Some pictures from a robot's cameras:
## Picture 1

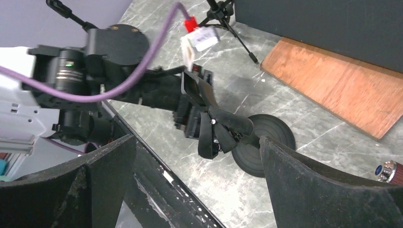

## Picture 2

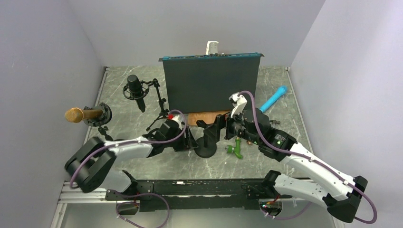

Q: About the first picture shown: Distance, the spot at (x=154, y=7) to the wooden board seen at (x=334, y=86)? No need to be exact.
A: 0.51 m.
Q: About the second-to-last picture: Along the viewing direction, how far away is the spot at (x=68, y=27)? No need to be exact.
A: 0.62 m.
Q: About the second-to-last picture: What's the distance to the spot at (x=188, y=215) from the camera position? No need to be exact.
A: 0.40 m.
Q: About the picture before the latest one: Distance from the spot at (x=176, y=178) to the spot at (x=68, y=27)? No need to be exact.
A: 0.55 m.
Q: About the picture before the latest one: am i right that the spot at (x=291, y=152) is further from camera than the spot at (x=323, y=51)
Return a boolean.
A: False
